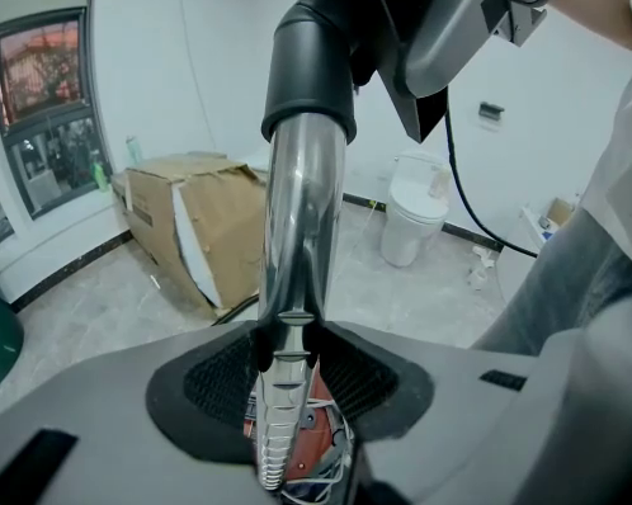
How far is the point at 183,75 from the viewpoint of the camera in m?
0.902

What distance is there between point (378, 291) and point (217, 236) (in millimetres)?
880

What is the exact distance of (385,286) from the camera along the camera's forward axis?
1.106 meters

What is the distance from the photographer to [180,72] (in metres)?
0.874

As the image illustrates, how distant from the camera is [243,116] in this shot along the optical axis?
5.179ft

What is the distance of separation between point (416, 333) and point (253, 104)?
239.0 cm

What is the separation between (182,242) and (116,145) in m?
1.190

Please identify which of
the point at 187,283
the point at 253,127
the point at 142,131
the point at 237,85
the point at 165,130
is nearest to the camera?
the point at 187,283

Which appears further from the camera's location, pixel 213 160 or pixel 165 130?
pixel 165 130

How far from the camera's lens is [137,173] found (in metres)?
0.491

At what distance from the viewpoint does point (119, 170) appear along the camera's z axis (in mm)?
865

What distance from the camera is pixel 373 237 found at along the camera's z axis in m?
1.466

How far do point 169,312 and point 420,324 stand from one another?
1273 mm

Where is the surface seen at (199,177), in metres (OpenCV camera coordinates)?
(-0.353, -0.228, 0.488)

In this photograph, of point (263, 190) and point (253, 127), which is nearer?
point (263, 190)

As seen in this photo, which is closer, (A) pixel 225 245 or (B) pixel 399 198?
(A) pixel 225 245

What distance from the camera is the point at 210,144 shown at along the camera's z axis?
4.688ft

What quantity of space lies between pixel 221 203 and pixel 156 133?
3.944ft

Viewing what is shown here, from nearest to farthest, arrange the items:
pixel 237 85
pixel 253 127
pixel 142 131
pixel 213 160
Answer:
pixel 213 160
pixel 142 131
pixel 237 85
pixel 253 127

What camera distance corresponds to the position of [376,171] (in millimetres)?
1628

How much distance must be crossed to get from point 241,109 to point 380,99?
1338 mm

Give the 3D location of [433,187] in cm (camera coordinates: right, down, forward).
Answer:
(68.7, -35.6, 99.9)

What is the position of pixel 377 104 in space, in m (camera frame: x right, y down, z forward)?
(0.542, -1.177, 1.276)
